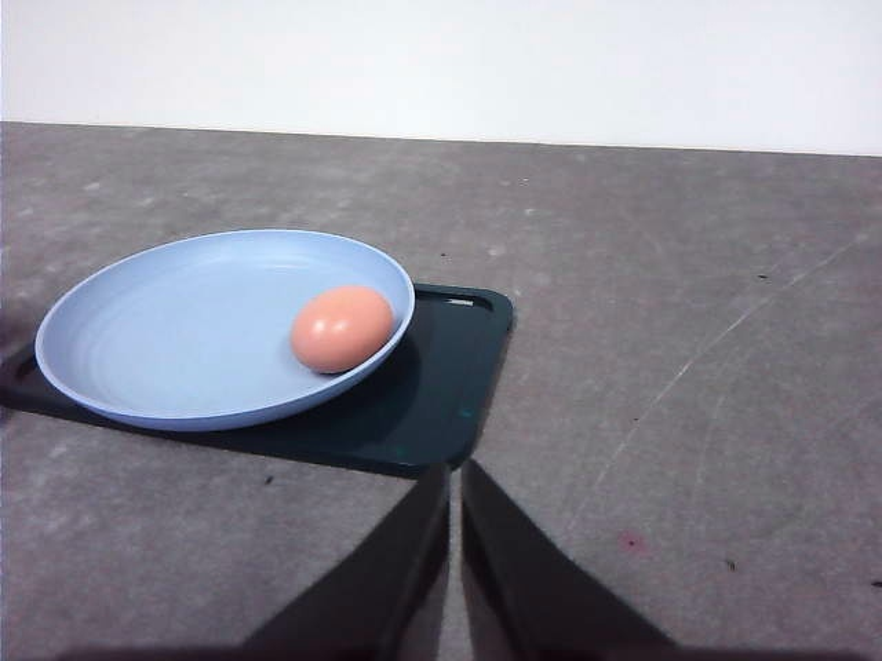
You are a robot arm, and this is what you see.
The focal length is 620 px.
Operator: Could you check if the plate at <167, 338> is to the left or right of the egg in this image?
(a) left
(b) right
Robot: (a)
Operator: In the robot's view, is the egg wider than 3 cm?
(a) No
(b) Yes
Robot: (b)
Operator: What horizontal direction, left or right, takes the plate at <167, 338> to the tray at <429, 400> in this picture?
(a) right
(b) left
Robot: (a)
